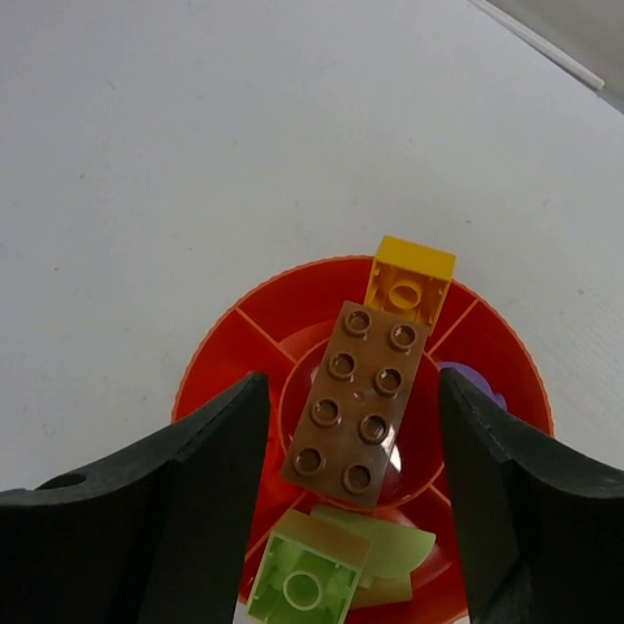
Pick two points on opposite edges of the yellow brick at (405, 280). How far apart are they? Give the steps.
Physical size ~ 3.1 cm
Opposite edges: (372, 268), (445, 296)
Size in the image = sqrt((445 - 372)**2 + (296 - 268)**2) = 78 px
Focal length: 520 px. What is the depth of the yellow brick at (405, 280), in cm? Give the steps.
Distance from the camera = focal length * physical size / size in the image = 520 * 3.1 / 78 = 20.7 cm
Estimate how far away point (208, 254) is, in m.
0.328
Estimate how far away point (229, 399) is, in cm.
11.8
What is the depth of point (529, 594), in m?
0.067
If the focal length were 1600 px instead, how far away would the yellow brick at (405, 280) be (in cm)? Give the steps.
Distance from the camera = focal length * physical size / size in the image = 1600 * 3.1 / 78 = 63.6 cm
